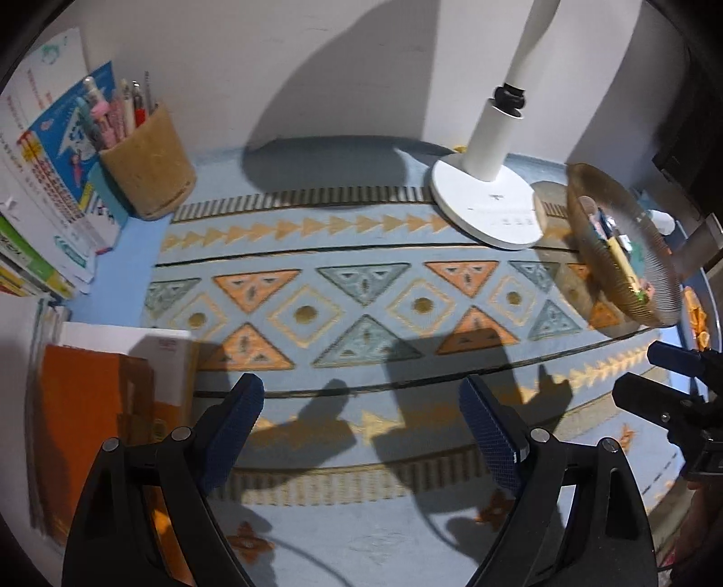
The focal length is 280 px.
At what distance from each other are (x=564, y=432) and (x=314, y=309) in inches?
10.30

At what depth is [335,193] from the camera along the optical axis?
288 mm

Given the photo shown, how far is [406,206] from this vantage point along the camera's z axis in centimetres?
28.6

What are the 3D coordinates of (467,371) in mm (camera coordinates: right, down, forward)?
(90, 58, 211)

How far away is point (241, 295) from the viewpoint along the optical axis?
0.751ft

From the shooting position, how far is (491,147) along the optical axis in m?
0.251

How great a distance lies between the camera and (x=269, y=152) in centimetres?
31.3

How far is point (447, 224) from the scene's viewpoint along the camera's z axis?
27.9cm

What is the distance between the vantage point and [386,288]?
24.0 centimetres

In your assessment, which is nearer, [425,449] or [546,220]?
[425,449]

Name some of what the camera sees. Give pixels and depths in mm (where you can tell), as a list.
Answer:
- orange book (86, 428)
- tan holder (149, 166): 206 mm

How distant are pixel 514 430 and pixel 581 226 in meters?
0.279

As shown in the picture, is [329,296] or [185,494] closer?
[185,494]

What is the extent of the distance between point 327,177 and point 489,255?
199 millimetres

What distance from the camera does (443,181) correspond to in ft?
0.939

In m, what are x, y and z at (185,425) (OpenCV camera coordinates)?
(-0.131, 0.095, 0.167)

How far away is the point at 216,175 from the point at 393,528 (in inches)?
16.34

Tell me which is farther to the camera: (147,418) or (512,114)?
(512,114)
